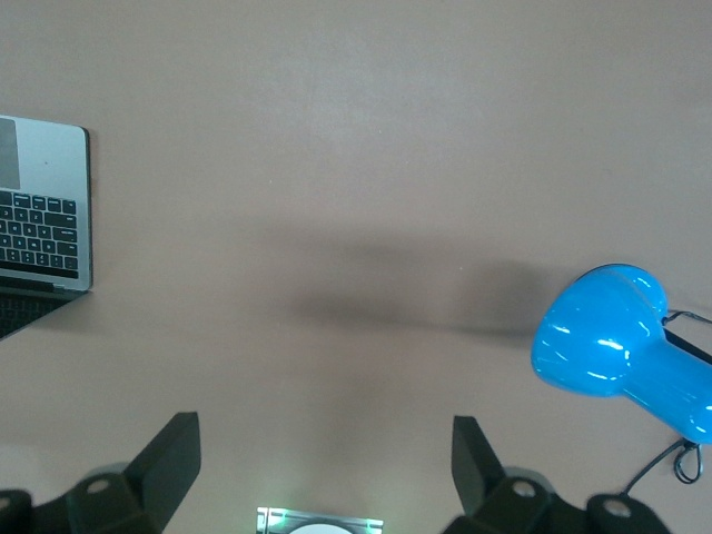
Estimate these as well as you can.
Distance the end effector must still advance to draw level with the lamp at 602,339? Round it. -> 17 cm
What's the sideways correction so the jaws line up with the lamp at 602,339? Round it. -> 20 cm to the right
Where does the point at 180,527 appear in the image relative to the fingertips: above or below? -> below
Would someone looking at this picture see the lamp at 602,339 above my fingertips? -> yes
